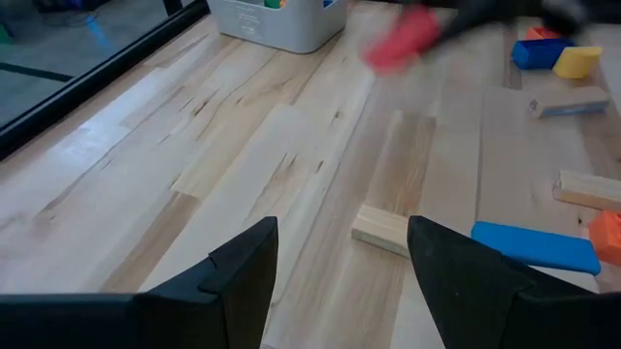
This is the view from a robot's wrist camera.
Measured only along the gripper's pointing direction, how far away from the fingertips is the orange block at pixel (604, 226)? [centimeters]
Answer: 9.9 centimeters.
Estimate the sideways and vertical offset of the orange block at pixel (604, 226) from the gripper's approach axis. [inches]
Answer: Right by 7.7 inches; down by 2.1 inches.
